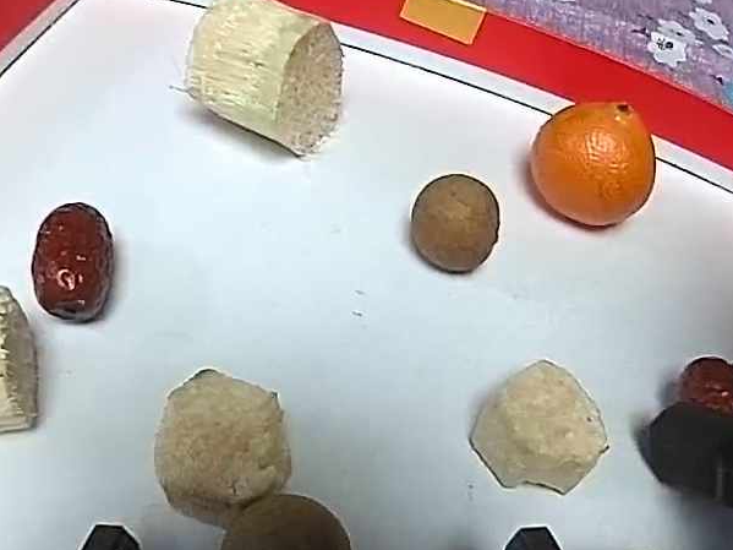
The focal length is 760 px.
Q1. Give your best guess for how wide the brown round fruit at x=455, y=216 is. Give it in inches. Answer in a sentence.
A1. The true width of the brown round fruit at x=455, y=216 is 0.8 inches.

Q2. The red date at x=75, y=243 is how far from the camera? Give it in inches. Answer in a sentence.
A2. From the viewpoint of this photo, the red date at x=75, y=243 is 6.0 inches away.

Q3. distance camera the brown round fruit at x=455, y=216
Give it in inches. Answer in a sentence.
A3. The estimated depth of the brown round fruit at x=455, y=216 from the camera is 6.6 inches.

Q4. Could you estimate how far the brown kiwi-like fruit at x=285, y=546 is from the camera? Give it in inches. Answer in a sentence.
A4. The distance between the lens and the brown kiwi-like fruit at x=285, y=546 is 4.7 inches.

